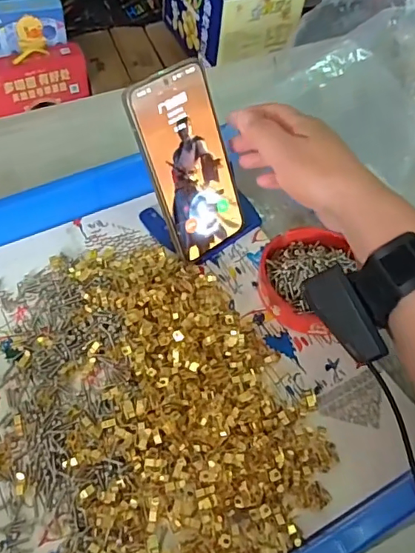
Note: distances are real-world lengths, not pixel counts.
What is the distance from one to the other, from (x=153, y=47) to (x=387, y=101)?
1.372 m

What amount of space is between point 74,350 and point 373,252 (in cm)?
23.4

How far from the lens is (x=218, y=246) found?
0.471 m

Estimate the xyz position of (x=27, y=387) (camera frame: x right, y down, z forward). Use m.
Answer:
(-0.139, 0.086, 0.372)

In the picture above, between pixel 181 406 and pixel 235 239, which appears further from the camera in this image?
pixel 235 239

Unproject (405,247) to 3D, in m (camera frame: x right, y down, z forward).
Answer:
(0.127, -0.018, 0.331)

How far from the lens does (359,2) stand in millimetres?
530

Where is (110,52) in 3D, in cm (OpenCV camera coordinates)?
(-32.7, -74.1, 166.7)

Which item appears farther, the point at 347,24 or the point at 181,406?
the point at 347,24

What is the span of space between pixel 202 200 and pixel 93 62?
54.31 inches

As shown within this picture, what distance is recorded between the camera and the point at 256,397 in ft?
1.230

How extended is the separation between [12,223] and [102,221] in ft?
0.424

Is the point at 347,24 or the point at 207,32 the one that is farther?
the point at 207,32

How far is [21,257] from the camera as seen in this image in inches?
17.62

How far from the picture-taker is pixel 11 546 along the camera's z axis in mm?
308

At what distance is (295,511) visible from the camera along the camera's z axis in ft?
1.084

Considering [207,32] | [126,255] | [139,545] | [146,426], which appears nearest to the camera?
[139,545]

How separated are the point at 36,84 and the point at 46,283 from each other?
4.078 ft

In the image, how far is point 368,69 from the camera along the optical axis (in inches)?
21.58

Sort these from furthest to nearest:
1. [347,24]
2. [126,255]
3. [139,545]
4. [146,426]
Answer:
[347,24], [126,255], [146,426], [139,545]

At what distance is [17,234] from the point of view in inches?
20.77

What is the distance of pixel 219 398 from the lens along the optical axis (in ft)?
1.224

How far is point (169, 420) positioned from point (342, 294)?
0.149 meters
